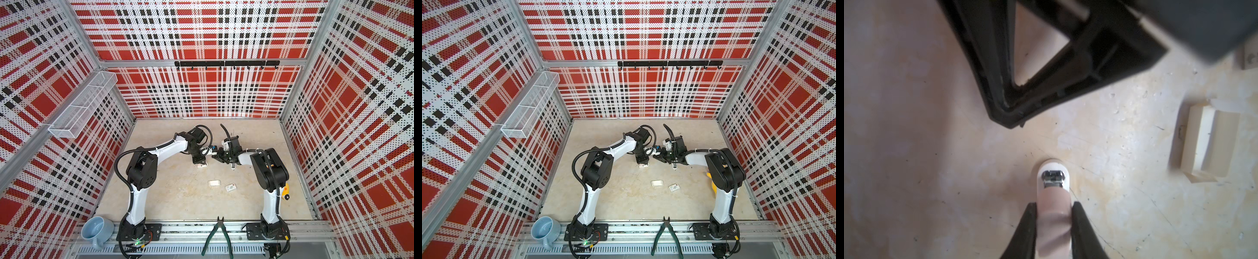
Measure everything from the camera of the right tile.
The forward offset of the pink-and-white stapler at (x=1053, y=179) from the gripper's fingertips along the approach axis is 1.8 cm.
